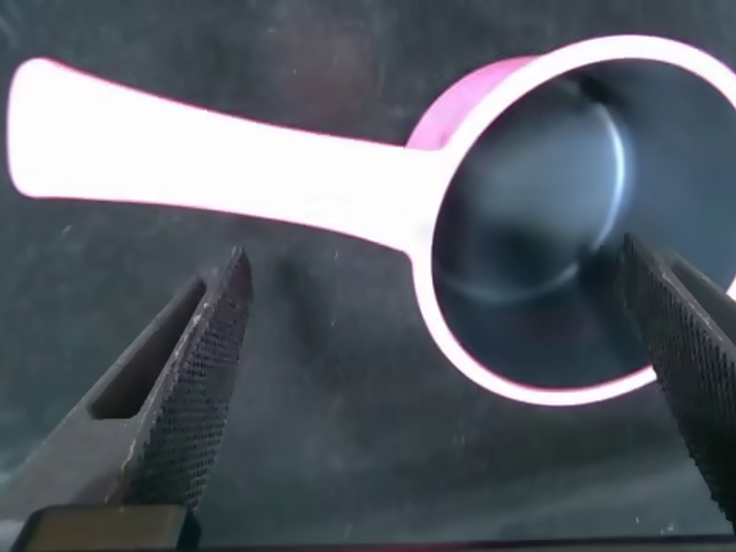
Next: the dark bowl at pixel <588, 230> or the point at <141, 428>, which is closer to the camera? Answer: That would be the point at <141, 428>.
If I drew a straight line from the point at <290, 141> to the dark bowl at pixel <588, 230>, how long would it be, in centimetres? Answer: Somewhere around 11.5cm.
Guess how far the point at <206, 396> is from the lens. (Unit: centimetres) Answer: Somewhere near 9.1cm.
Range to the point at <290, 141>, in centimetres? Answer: 8.7cm.
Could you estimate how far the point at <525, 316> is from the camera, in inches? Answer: The camera is 6.5in from the point at <525, 316>.
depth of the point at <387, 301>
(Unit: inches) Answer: It's about 6.4in away.
